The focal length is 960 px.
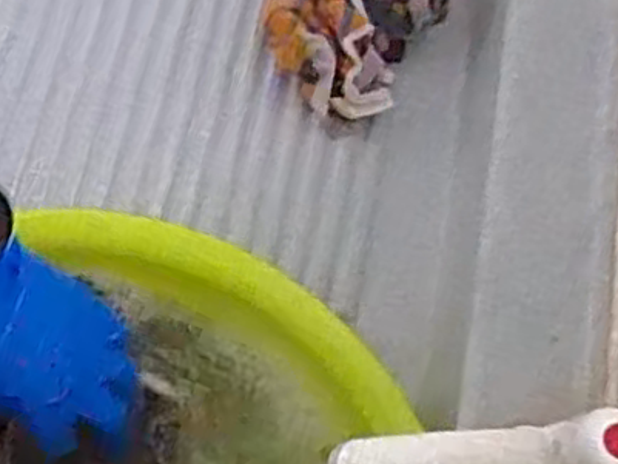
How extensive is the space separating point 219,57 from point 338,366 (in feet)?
0.738

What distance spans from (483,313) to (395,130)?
0.437ft

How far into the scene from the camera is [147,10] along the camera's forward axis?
25.43 inches

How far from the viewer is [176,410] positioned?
564 millimetres

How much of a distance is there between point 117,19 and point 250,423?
288 millimetres

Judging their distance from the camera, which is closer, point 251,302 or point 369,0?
point 251,302

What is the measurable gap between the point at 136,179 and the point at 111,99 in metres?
0.059

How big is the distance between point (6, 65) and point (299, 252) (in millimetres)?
237

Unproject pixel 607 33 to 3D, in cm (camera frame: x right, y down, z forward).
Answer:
(18.2, -12.3, 61.6)

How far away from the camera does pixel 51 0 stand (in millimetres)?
644

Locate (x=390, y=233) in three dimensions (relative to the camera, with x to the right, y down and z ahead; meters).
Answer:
(0.050, 0.001, 0.612)

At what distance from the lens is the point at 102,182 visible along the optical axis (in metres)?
0.627

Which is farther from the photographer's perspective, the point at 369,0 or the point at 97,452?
the point at 369,0

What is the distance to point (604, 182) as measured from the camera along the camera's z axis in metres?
0.589

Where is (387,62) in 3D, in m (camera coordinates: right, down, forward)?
(0.053, -0.116, 0.663)

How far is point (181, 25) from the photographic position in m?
0.644

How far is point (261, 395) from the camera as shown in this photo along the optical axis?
56.1 cm

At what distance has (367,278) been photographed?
0.612 meters

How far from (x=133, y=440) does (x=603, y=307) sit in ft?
0.913

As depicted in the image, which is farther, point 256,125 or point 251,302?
point 256,125

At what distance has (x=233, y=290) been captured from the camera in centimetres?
56.1
